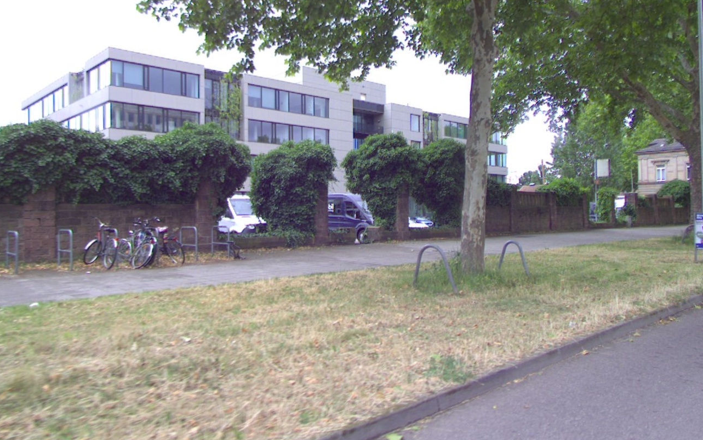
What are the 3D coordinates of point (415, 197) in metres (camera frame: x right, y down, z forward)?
(2.95, -1.01, 26.15)

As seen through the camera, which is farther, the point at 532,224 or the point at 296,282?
the point at 532,224

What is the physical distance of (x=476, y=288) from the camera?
917cm

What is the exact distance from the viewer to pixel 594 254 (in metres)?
16.1

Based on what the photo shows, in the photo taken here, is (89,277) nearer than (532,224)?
Yes

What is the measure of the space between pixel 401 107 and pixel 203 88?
105ft

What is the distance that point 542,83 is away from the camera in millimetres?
26984

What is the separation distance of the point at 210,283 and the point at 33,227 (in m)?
6.09

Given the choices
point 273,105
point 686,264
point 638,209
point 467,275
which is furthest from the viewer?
point 273,105

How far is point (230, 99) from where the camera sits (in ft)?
186

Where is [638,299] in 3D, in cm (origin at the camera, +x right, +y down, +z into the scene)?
(402, 108, 813)

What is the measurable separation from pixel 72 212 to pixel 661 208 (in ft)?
153

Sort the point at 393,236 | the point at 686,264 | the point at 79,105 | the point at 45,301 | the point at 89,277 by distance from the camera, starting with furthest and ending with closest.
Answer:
the point at 79,105 → the point at 393,236 → the point at 686,264 → the point at 89,277 → the point at 45,301

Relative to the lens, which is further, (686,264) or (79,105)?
(79,105)

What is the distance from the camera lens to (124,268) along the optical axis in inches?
475

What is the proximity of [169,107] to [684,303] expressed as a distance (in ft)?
164

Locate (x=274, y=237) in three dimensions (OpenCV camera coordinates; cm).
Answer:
(-257, 55, 1798)

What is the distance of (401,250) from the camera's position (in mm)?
17566

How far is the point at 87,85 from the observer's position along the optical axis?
169 ft

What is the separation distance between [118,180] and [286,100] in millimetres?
50364

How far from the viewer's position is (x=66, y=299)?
25.4 ft

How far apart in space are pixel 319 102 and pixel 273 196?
165 ft

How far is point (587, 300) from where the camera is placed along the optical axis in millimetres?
8205
